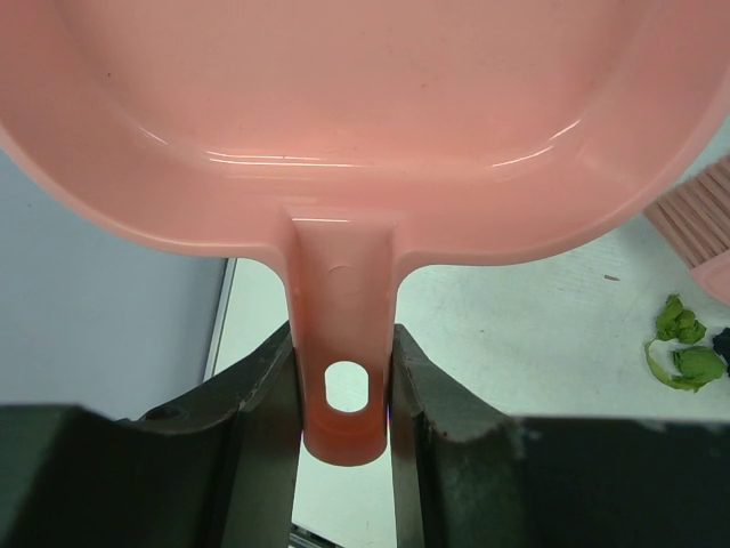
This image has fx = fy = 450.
Is it the point at (178, 517) or the point at (131, 79) that's farther from the camera?
=> Comparing how far the point at (178, 517) and the point at (131, 79) are from the camera, the farther is the point at (131, 79).
Depth comparison between the point at (322, 121) and the point at (275, 282): which is farther?
=> Between the point at (322, 121) and the point at (275, 282), the greater distance from the camera belongs to the point at (275, 282).
Along the viewing direction, how far away is the pink dustpan located at (342, 115)? Roughly is fine.
=> From where the picture was taken, the pink dustpan located at (342, 115) is about 104 mm away.
Check: the point at (106, 208) nearer than 57 mm to camera? Return a boolean.
=> False
I want to know how far the point at (186, 69) is from the camera. Roughly is fine.
=> The distance from the camera to the point at (186, 69) is 98 mm.
What's the depth to the point at (633, 170)? Roughly is fine.
=> Measured from the camera, the point at (633, 170) is 93 mm away.
In the actual world, the point at (131, 79) is how far from the pink dustpan located at (342, 115)? Roughly is fine.
=> distance from the point at (131, 79) to the pink dustpan located at (342, 115) is roughly 49 mm
